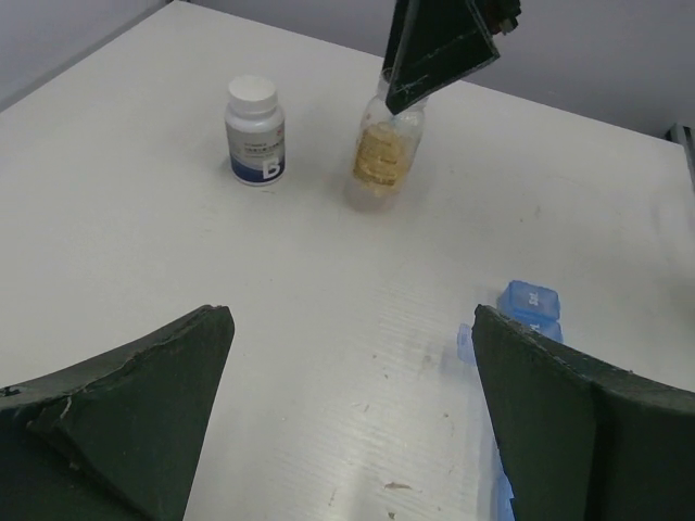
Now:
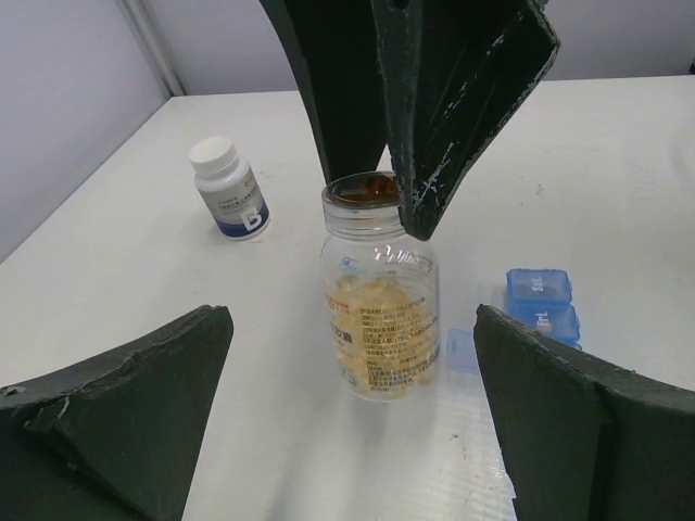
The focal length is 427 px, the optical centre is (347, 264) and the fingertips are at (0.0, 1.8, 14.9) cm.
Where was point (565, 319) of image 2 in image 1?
[552, 333]
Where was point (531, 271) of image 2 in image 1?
[529, 286]
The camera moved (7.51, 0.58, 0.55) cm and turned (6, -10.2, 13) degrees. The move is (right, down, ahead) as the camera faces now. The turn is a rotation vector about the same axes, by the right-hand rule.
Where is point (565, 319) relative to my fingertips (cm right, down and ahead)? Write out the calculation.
Same point in image 1: (552, 333)
Lens distortion: small
Corrected for the turn = (552, 333) rotated by (-6, 10.2, -13) degrees = (678, 326)
Shift in x = 678 - 565 = 113 px
Pixels from centre = 678 - 347 = 331 px
Depth = (focal length · move right - pixels from centre · move ahead) / shift = (427 · 7.51 - 331 · 0.55) / 113 = (3206.77 - 182.05) / 113 = 3024.72 / 113 = 26.8 cm
Right of the camera = (x - centre x) · depth / focal length = (565 - 347) · 26.8 / 427 = 13.7 cm
Down from the camera = (y - centre y) · depth / focal length = (319 - 264) · 26.8 / 427 = 3.5 cm
Offset = (right, down, depth) - fingertips = (13.7, 3.5, 26.8) - (0.0, 1.8, 14.9) = (13.7, 1.7, 11.9) cm
If I closed now, would that point be between the fingertips? no
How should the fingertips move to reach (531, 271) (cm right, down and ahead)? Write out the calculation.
Same point in image 1: (529, 286)
Lens distortion: small
Corrected for the turn = (529, 286) rotated by (-6, 10.2, -13) degrees = (634, 280)
Shift in x = 634 - 531 = 103 px
Pixels from centre = 634 - 347 = 287 px
Depth = (focal length · move right - pixels from centre · move ahead) / shift = (427 · 7.51 - 287 · 0.55) / 103 = (3206.77 - 157.85) / 103 = 3048.92 / 103 = 29.6 cm
Right of the camera = (x - centre x) · depth / focal length = (531 - 347) · 29.6 / 427 = 12.8 cm
Down from the camera = (y - centre y) · depth / focal length = (271 - 264) · 29.6 / 427 = 0.5 cm
Offset = (right, down, depth) - fingertips = (12.8, 0.5, 29.6) - (0.0, 1.8, 14.9) = (12.8, -1.3, 14.7) cm
If I closed now, would that point be between the fingertips? no
